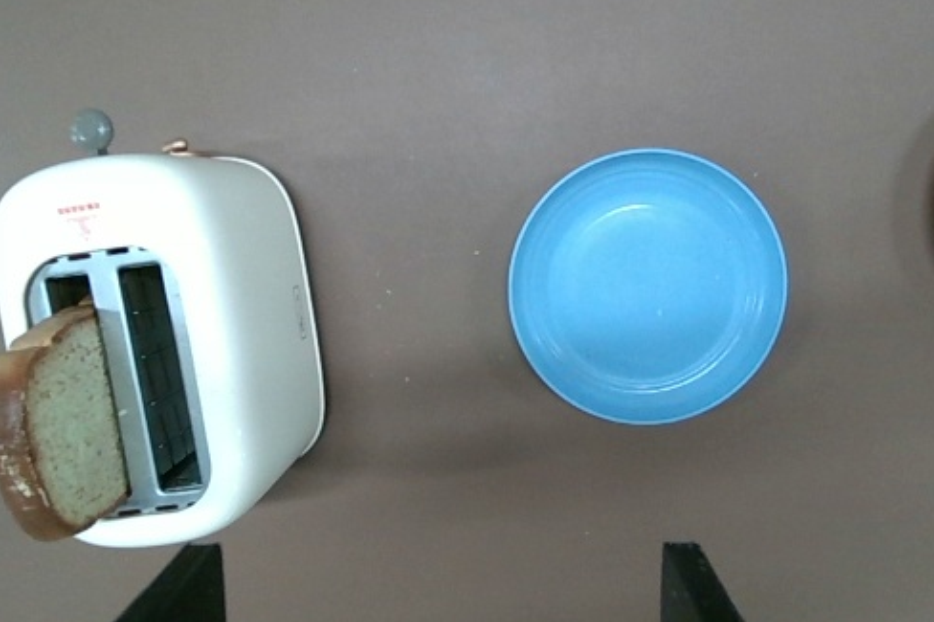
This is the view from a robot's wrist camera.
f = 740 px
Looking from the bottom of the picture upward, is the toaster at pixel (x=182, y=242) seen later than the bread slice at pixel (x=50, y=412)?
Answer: Yes.
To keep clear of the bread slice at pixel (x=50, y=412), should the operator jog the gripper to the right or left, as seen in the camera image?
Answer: Right.
